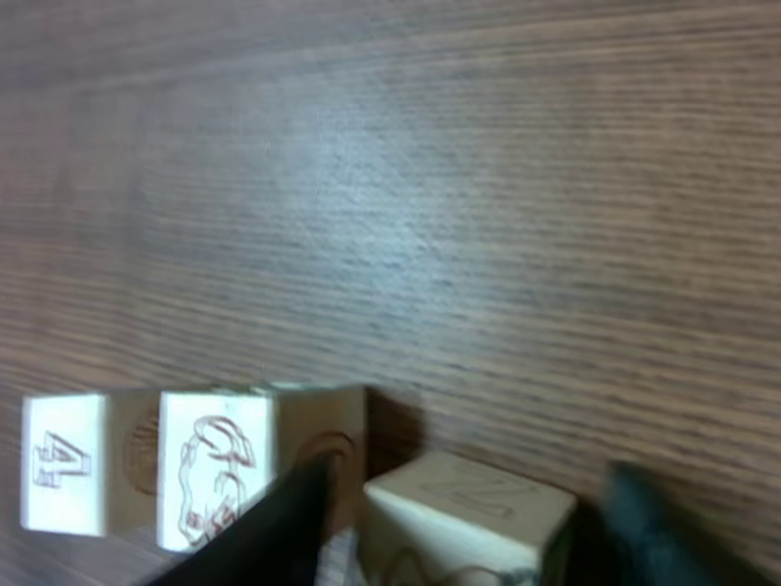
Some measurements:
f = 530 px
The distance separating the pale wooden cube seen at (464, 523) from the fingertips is 1.6 cm.
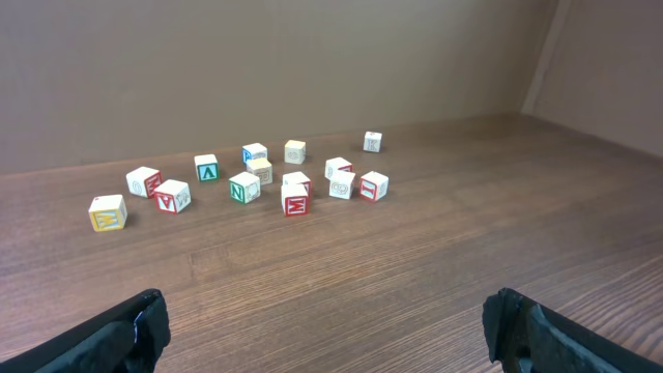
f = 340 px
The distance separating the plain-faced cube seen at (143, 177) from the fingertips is 42.8 cm.
